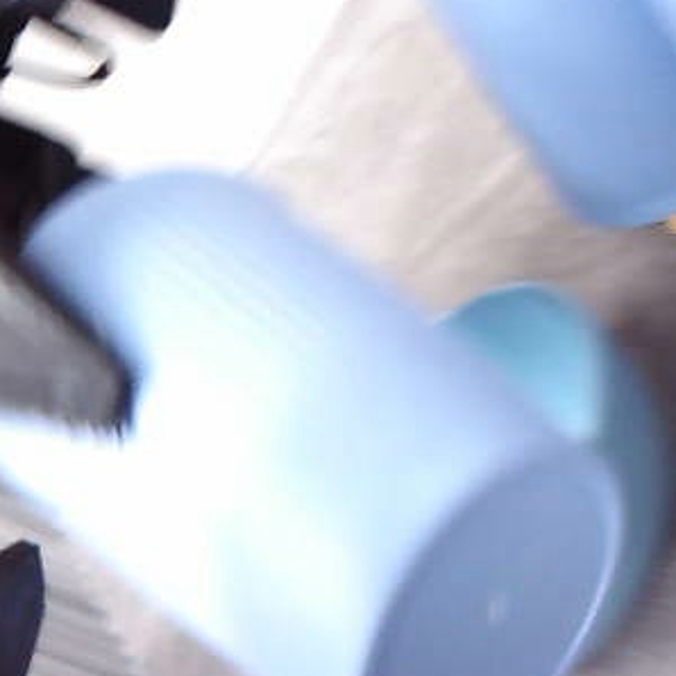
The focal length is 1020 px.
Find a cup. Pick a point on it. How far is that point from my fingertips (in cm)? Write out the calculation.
Where the fingertips would meet: pixel (405, 571), depth: about 12.3 cm
Cup: pixel (330, 488), depth: about 14.3 cm
Ahead = object depth - fingertip depth = 14.3 - 12.3 = 2.0 cm
Right of the fingertips: about -1.0 cm
Down from the fingertips: about -0.7 cm
Straight-line distance = sqrt(ahead^2 + right^2 + down^2) = sqrt(2.0^2 + (-1.0)^2 + (-0.7)^2) = 2.3 cm
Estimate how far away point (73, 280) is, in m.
0.17
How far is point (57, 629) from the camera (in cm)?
143.0
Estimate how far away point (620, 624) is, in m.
0.28
